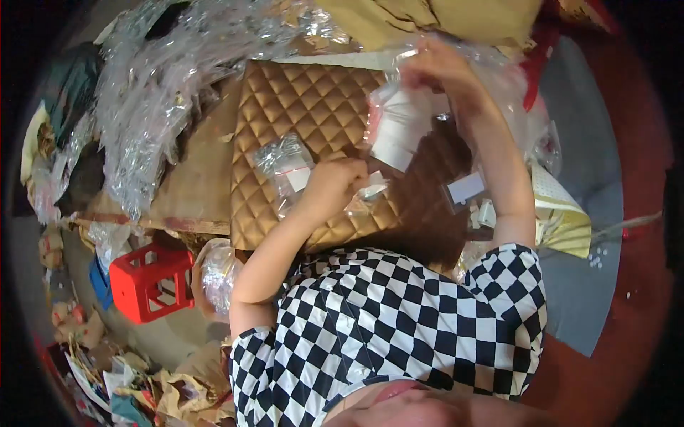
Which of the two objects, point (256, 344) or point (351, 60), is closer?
point (256, 344)

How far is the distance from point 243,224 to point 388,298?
1.033 feet

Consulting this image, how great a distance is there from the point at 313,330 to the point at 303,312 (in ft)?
0.12

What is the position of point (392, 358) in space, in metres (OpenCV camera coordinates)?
(0.050, 0.149, 0.196)

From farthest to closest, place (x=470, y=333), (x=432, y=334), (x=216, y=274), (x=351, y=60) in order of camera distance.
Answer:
(x=216, y=274) → (x=351, y=60) → (x=432, y=334) → (x=470, y=333)

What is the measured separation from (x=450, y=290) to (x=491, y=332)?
0.282ft

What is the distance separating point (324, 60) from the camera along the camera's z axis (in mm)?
394

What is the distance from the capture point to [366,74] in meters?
0.40

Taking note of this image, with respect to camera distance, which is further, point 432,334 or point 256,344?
point 256,344

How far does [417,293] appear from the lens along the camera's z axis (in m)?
0.26

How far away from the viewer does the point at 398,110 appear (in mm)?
393

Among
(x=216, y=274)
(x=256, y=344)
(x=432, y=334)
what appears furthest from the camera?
(x=216, y=274)

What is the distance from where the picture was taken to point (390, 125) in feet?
1.30

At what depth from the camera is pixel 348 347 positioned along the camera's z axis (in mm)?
231

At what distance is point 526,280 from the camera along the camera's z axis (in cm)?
18.6

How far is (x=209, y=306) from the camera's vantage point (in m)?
0.68

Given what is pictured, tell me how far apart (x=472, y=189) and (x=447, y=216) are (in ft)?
0.28

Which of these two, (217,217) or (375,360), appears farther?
(217,217)

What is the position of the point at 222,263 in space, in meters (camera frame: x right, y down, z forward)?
(-0.419, 0.151, 0.648)

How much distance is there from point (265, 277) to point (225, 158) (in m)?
0.27

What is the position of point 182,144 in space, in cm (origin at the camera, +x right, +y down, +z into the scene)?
(-41.2, -18.8, 41.4)

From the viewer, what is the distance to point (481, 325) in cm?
18.1

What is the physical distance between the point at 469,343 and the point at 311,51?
2.031ft
